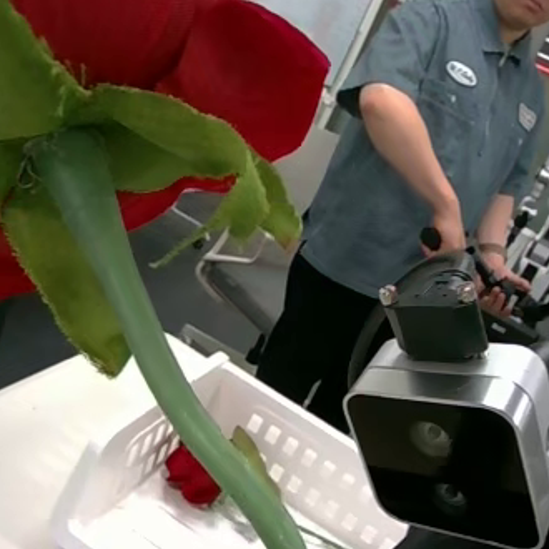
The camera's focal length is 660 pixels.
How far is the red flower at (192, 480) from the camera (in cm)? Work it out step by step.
Actual size ~ 6.9 cm
Endpoints: (168, 456), (213, 501)
Apparent size = sqrt((213 - 168)**2 + (501 - 456)**2) = 64 px
Distance = focal length * actual size / apparent size = 660 * 6.9 / 64 = 71.2 cm
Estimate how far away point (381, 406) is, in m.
0.152
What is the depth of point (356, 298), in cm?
121.4
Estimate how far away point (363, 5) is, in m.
4.821
